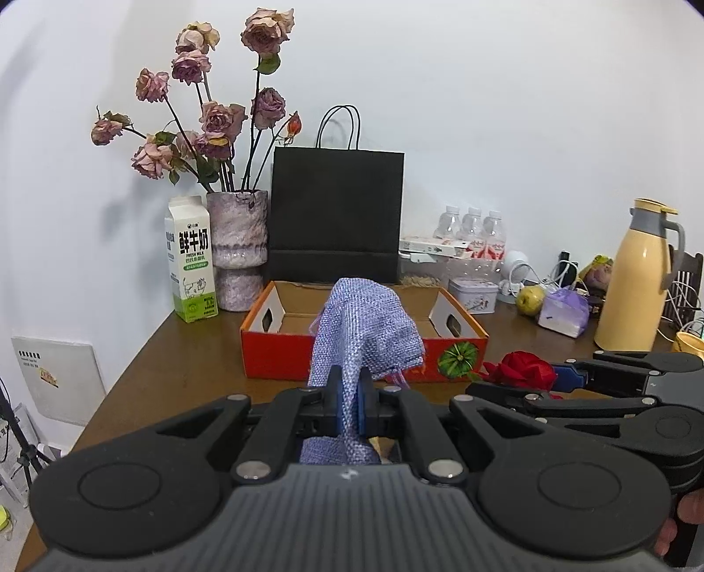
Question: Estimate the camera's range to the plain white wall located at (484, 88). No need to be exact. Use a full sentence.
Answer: The picture puts the plain white wall located at (484, 88) at a depth of 66 cm.

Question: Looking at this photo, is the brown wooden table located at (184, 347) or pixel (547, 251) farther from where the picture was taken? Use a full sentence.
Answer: Ranking the brown wooden table located at (184, 347) and pixel (547, 251) by depth, the farther comes out as pixel (547, 251).

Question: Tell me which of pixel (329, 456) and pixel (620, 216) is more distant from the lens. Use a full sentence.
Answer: Of pixel (329, 456) and pixel (620, 216), the one with the larger depth is pixel (620, 216).

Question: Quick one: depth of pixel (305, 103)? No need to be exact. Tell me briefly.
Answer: The range from the camera to pixel (305, 103) is 63 cm.

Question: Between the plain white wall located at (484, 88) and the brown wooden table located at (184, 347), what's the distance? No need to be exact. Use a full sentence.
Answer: The plain white wall located at (484, 88) and the brown wooden table located at (184, 347) sit about 87 cm from each other.

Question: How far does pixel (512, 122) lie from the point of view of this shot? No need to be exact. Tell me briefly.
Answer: Pixel (512, 122) is at a depth of 69 cm.

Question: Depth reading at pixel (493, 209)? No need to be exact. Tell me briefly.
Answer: The camera is separated from pixel (493, 209) by 77 cm.

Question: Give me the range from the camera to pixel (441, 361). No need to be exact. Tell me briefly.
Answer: The distance from the camera to pixel (441, 361) is 42 cm.

